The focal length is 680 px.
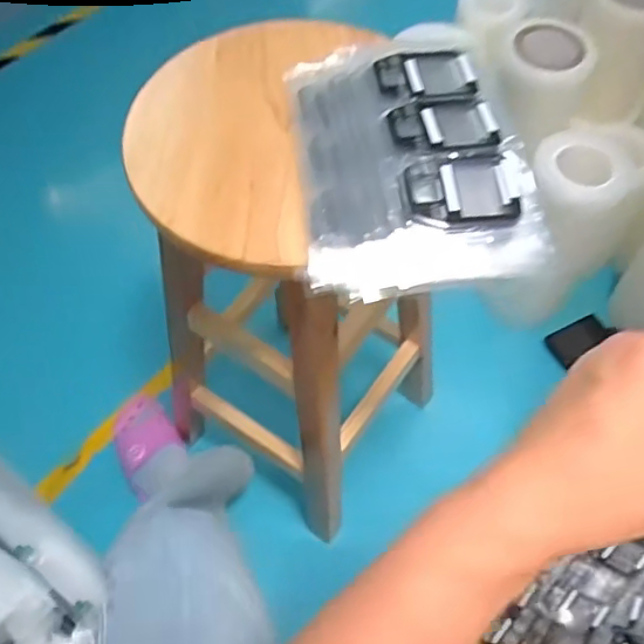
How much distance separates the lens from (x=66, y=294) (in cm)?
175.3

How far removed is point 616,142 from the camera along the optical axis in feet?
3.191

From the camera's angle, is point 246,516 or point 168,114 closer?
point 168,114

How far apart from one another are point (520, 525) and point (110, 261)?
1.697 m

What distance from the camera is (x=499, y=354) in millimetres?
1150

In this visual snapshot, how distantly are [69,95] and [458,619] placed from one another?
1.700 metres

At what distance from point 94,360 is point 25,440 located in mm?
260

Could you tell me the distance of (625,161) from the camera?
0.950m

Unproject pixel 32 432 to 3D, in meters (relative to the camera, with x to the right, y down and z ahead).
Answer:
(-0.712, 0.272, 1.682)

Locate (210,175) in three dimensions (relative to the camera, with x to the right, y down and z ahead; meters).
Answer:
(-0.091, -0.120, 0.557)

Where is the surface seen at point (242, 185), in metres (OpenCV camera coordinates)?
(-0.064, -0.110, 0.553)

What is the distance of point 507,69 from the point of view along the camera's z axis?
971 mm

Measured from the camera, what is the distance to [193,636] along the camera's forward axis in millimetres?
471

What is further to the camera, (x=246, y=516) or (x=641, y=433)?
(x=246, y=516)

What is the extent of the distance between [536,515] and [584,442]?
3.3cm

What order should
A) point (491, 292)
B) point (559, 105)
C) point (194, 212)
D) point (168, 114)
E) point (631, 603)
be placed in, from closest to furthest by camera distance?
point (194, 212) → point (168, 114) → point (631, 603) → point (559, 105) → point (491, 292)

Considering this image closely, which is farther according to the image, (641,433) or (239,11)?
(239,11)

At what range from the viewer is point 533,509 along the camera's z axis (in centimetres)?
25.6

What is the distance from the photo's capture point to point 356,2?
1650mm

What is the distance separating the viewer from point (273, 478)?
102.2 centimetres

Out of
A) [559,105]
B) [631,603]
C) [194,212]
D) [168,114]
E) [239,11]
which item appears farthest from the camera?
[239,11]

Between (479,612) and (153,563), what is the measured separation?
0.318 meters

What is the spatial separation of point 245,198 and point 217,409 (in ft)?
1.434
